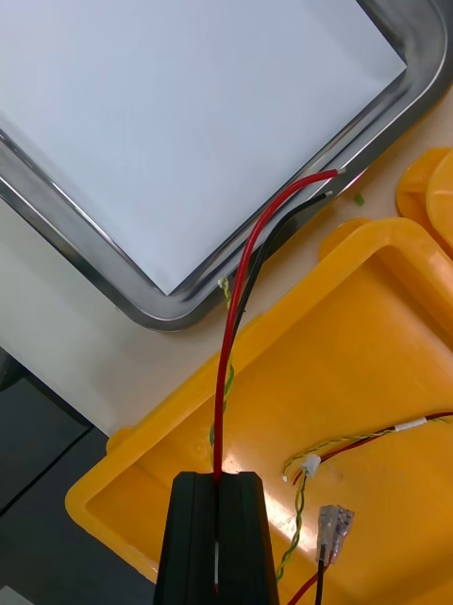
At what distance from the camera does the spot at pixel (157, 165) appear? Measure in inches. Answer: 9.9
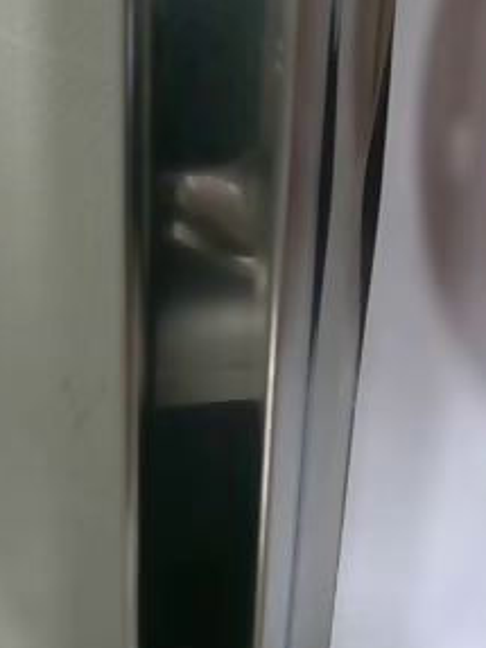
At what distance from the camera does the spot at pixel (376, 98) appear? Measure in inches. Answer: 3.4
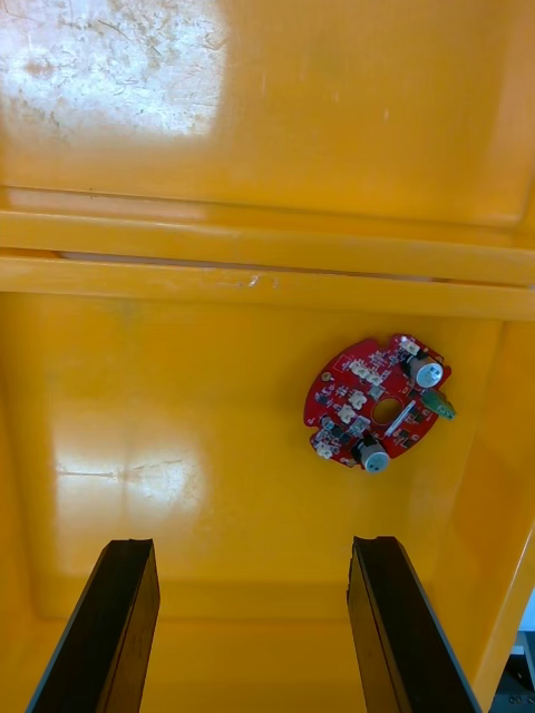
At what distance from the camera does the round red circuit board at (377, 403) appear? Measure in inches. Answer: 10.4
